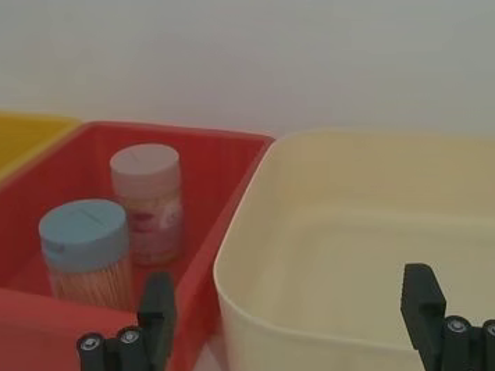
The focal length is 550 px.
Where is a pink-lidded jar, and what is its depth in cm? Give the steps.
Location: (146, 178)
Endpoints: (142, 145), (159, 262)
Span in pixels = sqrt((159 - 142)^2 + (262 - 145)^2) = 118 px
Physical span: about 8.8 cm
Depth = focal length * physical span / span in pixels = 550 * 8.8 / 118 = 41.0 cm
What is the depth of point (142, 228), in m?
0.40
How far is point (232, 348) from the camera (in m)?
0.27
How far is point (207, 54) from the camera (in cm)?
52.6
